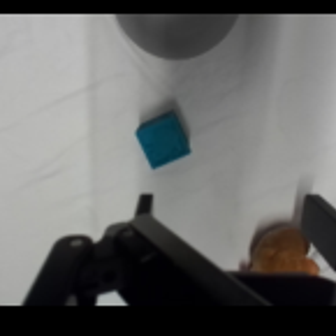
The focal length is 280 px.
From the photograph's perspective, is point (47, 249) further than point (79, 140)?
Yes

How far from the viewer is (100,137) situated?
0.408 metres

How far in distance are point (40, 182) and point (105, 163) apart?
10.5cm

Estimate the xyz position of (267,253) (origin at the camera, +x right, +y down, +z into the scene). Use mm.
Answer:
(147, 127, 414)

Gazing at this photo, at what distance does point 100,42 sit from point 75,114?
0.104 metres

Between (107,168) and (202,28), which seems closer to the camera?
(202,28)

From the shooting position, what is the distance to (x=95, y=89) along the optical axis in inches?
15.27

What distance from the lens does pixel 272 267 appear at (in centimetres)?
40.5

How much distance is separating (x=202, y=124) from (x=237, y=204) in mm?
139

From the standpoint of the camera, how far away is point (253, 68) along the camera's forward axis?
376 millimetres

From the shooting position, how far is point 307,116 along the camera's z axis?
0.392m

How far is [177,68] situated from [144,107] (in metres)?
0.070

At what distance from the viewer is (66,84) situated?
1.270ft

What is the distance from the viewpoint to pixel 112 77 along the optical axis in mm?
383

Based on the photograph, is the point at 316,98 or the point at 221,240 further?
the point at 221,240

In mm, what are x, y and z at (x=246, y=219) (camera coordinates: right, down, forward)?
(124, 80, 441)

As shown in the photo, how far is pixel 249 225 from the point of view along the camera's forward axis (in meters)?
0.444
